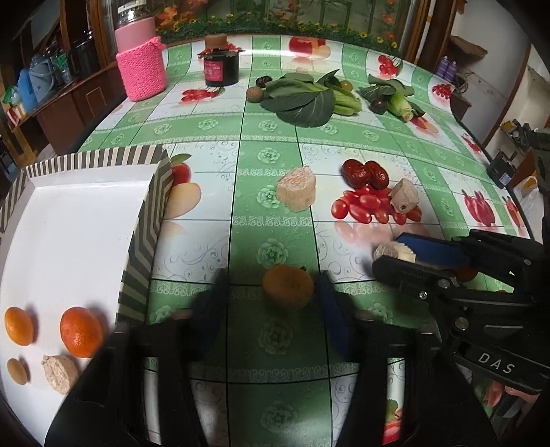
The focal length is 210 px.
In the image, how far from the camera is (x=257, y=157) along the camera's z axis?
184mm

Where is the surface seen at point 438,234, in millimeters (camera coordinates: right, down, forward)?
(156, 9, 154)

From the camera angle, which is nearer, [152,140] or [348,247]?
[348,247]

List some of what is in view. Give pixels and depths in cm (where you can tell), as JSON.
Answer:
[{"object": "dark jar", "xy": [221, 67], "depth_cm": 24.8}, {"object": "small brown fruit", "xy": [17, 371]}, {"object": "beige chunk", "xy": [59, 372]}, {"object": "pink-sleeved jar", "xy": [141, 62]}, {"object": "small orange fruit", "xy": [287, 287], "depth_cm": 10.3}, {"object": "white tray", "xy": [69, 240]}]

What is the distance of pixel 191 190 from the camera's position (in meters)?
0.16

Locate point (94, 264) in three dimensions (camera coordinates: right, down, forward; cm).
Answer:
(-13.2, 2.9, 11.3)

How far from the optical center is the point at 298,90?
0.744 feet

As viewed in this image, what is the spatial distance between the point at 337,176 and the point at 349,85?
232mm

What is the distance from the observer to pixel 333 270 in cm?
13.3

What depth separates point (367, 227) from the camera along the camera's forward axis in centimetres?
15.3

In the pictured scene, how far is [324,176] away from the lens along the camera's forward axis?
177 millimetres

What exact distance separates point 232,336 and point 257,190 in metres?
0.11

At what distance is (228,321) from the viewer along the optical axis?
0.11 metres

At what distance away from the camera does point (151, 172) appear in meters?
0.15

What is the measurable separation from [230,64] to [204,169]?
0.21 metres

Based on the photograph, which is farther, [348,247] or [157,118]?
[157,118]

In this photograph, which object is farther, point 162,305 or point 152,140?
point 152,140

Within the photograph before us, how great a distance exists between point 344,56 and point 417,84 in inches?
8.19
